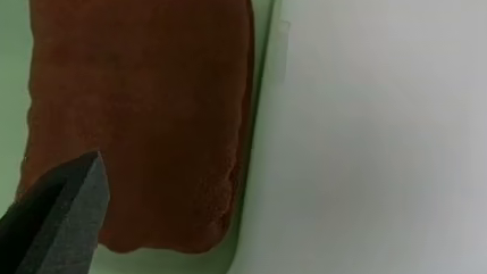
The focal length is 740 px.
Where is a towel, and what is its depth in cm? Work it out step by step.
Location: (141, 81)
Edge pixels: (30, 89), (250, 99)
Size in pixels = √((250 - 30)² + (99 - 89)²) = 220 px
Physical size ≈ 8.6 cm
Depth = focal length × physical size / size in pixels = 740 × 8.6 / 220 = 28.9 cm
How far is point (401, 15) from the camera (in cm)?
33.8
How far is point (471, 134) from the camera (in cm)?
32.5
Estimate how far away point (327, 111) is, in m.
0.33
